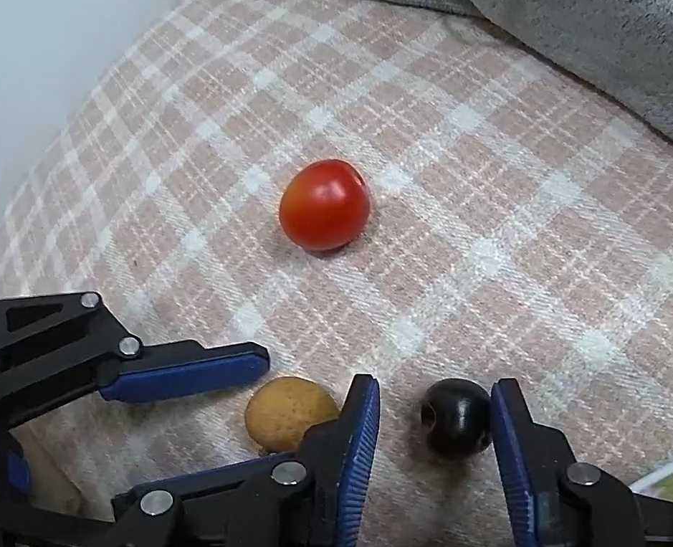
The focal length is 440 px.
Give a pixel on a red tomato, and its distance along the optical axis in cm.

324,204, 14.6 centimetres

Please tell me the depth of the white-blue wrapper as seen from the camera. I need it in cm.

white-blue wrapper not found

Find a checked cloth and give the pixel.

498,170

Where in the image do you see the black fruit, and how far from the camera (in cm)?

456,418, 11.4 centimetres

